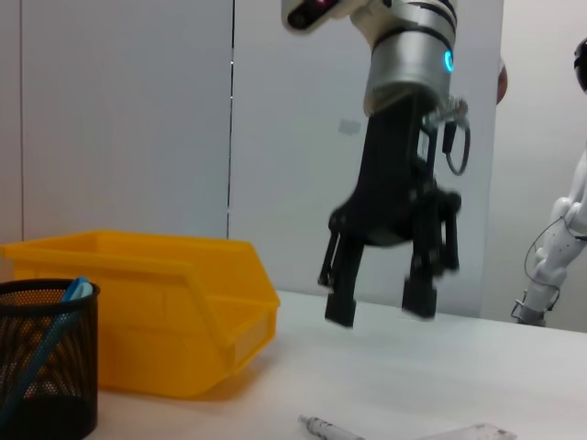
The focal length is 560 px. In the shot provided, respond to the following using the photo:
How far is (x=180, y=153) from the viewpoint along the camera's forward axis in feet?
2.592

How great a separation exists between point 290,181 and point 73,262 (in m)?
0.459

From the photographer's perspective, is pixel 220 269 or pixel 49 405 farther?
pixel 220 269

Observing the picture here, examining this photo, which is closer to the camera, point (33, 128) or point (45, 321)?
point (45, 321)

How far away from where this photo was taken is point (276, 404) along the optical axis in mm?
476

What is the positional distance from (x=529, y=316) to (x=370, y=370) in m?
1.611

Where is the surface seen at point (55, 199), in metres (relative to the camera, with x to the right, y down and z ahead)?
(-0.242, -0.024, 0.588)

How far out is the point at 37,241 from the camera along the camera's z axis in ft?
1.741

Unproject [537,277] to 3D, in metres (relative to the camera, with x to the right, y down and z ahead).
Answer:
(0.848, 0.187, 1.911)

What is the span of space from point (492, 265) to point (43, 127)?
202.8 cm

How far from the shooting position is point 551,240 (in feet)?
6.191

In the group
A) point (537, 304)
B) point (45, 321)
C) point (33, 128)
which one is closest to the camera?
point (45, 321)

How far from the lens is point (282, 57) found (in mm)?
871

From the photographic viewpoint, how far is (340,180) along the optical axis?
857 mm

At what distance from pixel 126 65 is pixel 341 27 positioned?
1.094 feet

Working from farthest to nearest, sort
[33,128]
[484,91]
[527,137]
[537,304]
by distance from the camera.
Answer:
[527,137], [537,304], [484,91], [33,128]

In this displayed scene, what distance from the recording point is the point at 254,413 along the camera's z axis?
1.505 feet

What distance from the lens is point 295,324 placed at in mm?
718

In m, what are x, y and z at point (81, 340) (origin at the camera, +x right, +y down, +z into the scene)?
(-0.146, 0.084, 0.399)

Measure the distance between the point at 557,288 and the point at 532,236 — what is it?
39.3 cm

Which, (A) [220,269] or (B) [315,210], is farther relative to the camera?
(B) [315,210]

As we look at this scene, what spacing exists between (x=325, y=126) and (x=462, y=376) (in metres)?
0.437

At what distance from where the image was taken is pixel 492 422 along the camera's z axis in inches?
18.24
